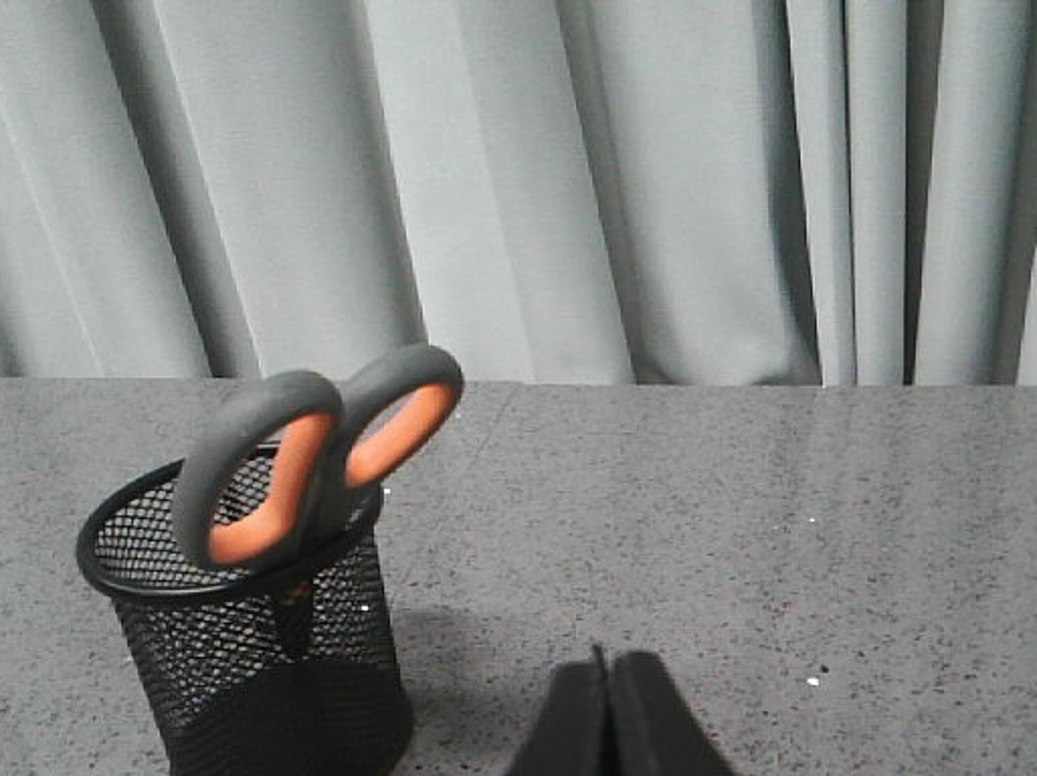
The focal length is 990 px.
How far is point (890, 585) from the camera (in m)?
0.407
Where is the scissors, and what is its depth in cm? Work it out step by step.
Position in the image: (328, 469)
Edge pixels: (193, 560), (394, 350)
Size in the image = √((394 − 193)² + (560 − 350)²) = 291 px
True size ≈ 7.1 cm
Distance from the camera = focal length × true size / size in the image = 990 × 7.1 / 291 = 24.2 cm
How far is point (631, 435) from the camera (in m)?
0.540
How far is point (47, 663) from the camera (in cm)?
39.8
